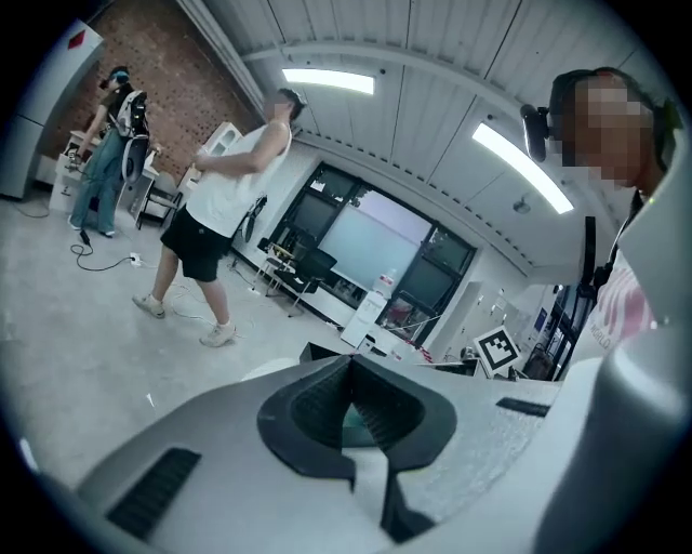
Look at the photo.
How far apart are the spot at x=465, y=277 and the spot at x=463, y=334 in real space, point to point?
4 ft.

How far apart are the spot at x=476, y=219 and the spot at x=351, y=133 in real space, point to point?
9 ft.

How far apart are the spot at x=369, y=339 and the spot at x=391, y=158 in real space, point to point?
10 ft.

